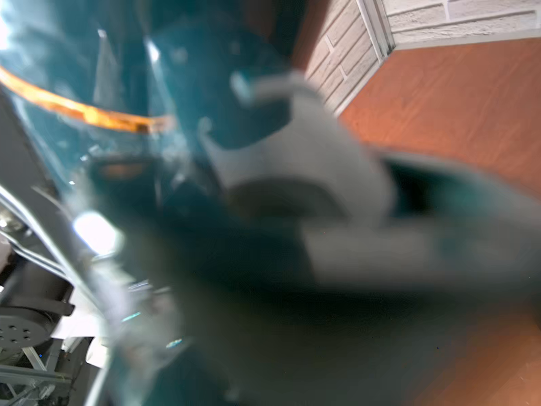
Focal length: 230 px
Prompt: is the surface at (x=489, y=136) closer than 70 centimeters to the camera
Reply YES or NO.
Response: YES

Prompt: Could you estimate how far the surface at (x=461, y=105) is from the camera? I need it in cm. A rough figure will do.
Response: Its depth is about 46 centimeters.

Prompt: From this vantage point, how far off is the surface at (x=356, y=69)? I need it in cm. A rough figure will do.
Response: I'd estimate 68 centimeters.

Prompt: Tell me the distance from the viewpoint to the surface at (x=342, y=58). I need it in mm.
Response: Roughly 692 millimeters.

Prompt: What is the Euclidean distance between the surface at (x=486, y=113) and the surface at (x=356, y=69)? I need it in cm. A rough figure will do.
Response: That's roughly 36 centimeters.

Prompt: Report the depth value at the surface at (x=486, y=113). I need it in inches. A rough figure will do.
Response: The surface at (x=486, y=113) sits about 17 inches away.

